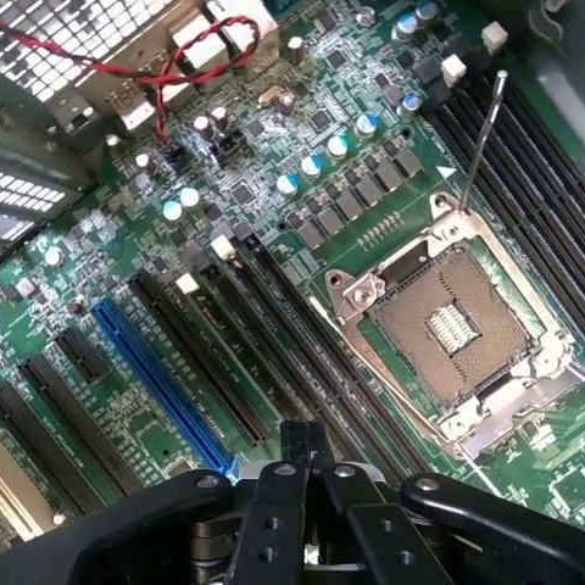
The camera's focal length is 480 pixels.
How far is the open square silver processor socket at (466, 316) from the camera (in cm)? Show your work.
True span: about 7.7 cm
Edge pixels: (381, 380), (524, 274)
Span in the image = sqrt((524 - 381)^2 + (380 - 274)^2) = 178 px
Distance = focal length * true span / span in the image = 480 * 7.7 / 178 = 20.8 cm
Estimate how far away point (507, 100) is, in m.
0.202
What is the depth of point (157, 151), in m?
0.209
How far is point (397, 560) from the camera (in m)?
0.075
